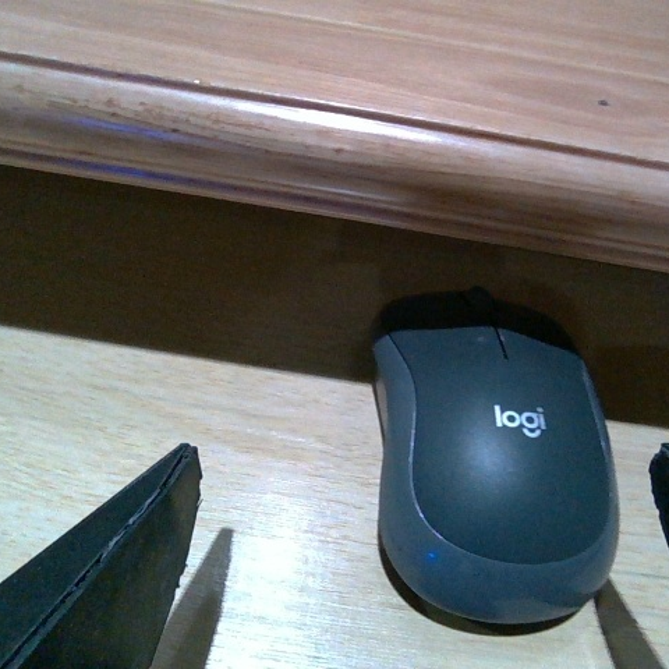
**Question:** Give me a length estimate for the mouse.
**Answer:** ~82 mm

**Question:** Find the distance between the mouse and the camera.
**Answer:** ~118 mm

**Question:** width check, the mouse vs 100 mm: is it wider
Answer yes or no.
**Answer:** No

